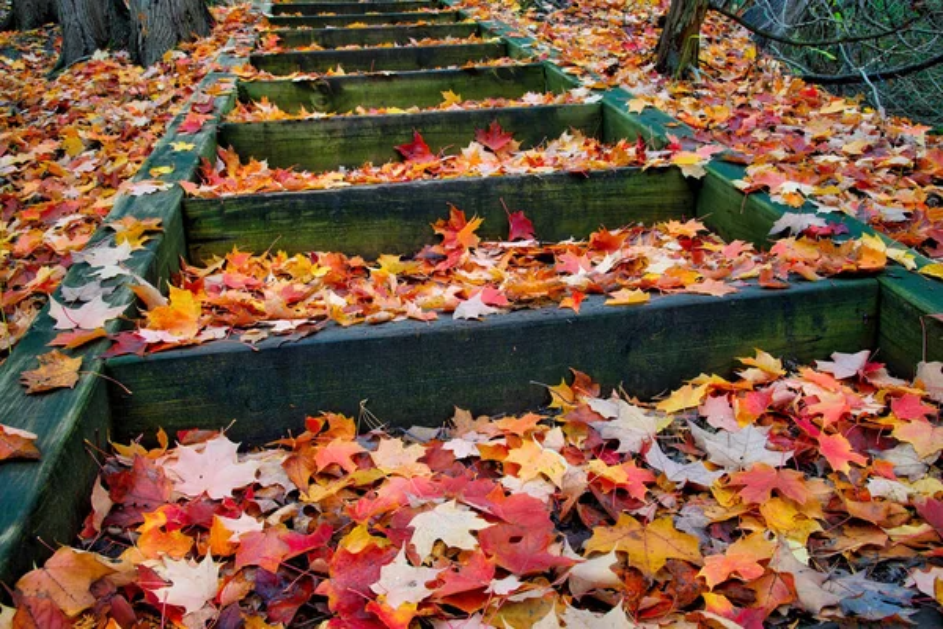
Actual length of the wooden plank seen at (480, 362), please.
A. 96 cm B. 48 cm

A. 96 cm

